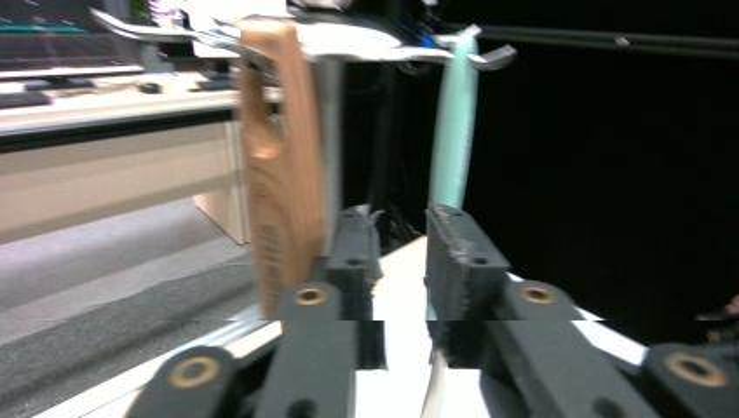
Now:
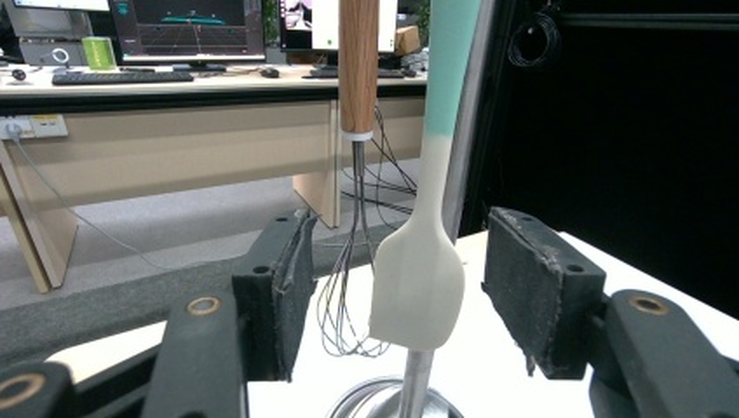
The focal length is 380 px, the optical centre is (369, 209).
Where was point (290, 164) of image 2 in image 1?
[187, 185]
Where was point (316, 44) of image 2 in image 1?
[200, 52]
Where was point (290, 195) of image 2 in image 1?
[193, 213]
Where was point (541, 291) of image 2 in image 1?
on the gripper
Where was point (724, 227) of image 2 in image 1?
[587, 212]
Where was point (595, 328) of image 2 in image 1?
on the gripper
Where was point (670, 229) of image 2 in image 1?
[549, 216]
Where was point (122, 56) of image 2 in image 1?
out of view
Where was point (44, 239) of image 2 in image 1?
out of view
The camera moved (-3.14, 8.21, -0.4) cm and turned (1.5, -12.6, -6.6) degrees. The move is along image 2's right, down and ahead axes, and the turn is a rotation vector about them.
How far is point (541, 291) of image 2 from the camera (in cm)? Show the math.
In image 1: it moves with the camera, so can't triangulate
Estimated depth ≈ 8.0 cm
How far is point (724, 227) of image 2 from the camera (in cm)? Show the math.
In image 1: (587, 212)
Lens distortion: small
With the camera's turn undone = (587, 212) rotated by (-1.5, 12.6, 6.6) degrees = (714, 258)
Disparity in y = 258 - 227 = 31 px
Pixels from centre = 258 - 209 = 49 px
Depth = (focal length × move down - pixels from centre × move ahead) / disparity = (380 × 8.21 - 49 × (-0.4)) / 31 = (3119.8 - (-19.6)) / 31 = 3139.4 / 31 = 101.3 cm
